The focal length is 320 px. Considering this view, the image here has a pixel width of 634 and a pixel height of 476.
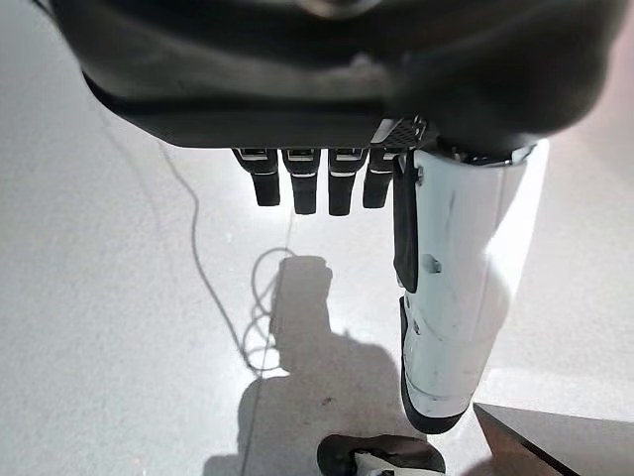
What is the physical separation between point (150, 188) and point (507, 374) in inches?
26.09

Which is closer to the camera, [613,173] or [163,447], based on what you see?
[163,447]

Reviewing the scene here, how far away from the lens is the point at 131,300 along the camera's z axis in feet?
1.656

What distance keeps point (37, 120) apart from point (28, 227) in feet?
0.752

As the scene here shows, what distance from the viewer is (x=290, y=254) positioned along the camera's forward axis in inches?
21.24

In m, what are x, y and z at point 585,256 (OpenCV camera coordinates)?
(0.449, 0.038, 0.545)

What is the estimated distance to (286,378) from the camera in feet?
1.555

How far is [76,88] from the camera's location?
64.7 cm

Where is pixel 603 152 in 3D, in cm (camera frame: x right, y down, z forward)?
(54.2, -15.9, 61.5)

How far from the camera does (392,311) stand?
0.512 meters

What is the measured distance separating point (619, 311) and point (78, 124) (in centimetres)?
101.6

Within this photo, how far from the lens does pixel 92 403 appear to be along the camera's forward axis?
457 millimetres

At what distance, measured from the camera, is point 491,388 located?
1.561 feet

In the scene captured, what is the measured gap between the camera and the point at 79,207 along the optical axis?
558mm

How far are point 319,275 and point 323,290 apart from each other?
2.5 cm

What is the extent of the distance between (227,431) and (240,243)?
0.277 metres

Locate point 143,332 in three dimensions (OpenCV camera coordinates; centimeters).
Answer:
(-27.5, 15.0, 48.9)

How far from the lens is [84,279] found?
51.5cm

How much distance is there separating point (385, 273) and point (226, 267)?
0.868 feet
